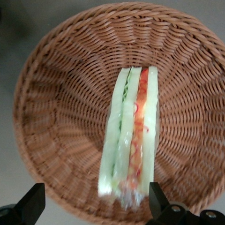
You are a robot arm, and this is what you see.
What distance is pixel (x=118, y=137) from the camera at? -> 0.179 m.
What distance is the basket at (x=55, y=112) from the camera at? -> 0.267 m.
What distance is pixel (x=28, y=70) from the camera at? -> 0.218 m.
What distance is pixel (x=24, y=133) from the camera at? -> 0.240 m.
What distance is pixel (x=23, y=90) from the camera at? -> 0.223 m.
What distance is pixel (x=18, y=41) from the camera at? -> 0.270 m.
